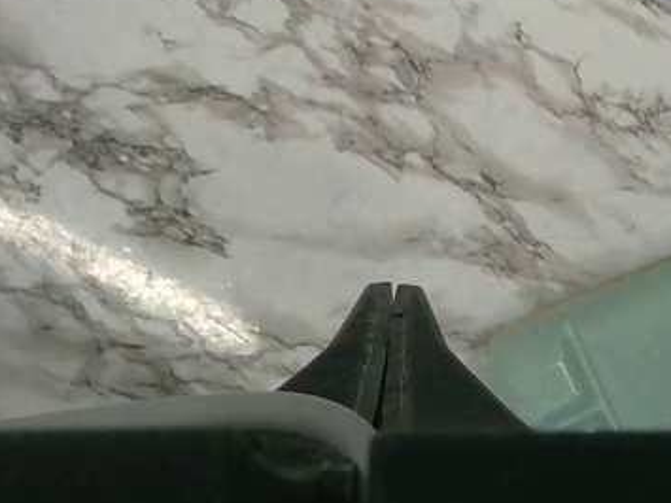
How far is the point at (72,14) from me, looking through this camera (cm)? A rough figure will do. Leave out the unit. 51
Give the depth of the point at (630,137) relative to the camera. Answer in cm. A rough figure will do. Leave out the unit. 51
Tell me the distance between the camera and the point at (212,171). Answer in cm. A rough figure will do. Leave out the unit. 49
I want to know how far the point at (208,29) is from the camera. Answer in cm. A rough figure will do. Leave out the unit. 51
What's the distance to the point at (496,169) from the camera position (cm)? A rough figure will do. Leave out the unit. 50
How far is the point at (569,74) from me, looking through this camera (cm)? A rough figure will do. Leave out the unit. 52
